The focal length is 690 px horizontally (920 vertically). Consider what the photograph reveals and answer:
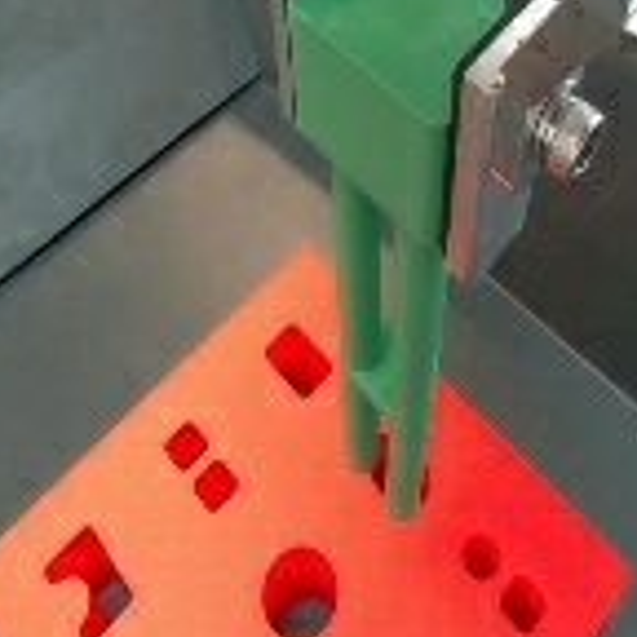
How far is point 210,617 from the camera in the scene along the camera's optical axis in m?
0.325

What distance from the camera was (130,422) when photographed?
37.6 centimetres

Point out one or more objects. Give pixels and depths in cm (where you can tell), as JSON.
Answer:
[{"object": "block", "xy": [205, 555], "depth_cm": 33.9}, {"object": "prongs", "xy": [382, 356]}]

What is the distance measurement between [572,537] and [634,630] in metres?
0.067

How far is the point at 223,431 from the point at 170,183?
21.1 centimetres

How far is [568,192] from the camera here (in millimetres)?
395

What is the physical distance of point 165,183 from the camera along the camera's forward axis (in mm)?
532

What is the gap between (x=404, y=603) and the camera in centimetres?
32.2

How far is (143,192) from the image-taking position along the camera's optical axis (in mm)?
528

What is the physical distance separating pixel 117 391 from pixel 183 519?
0.121m

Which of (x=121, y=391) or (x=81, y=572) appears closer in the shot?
(x=81, y=572)

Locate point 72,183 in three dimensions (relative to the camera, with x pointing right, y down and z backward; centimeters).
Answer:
(-17.9, -7.4, -51.2)

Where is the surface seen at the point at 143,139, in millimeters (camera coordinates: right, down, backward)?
(-134, -104, -538)

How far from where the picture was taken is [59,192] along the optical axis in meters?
0.507

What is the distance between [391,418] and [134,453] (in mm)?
207

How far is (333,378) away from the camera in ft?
1.254

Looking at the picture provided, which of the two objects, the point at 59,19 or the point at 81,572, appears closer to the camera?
the point at 81,572

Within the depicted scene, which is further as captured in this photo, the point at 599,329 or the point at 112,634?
the point at 599,329
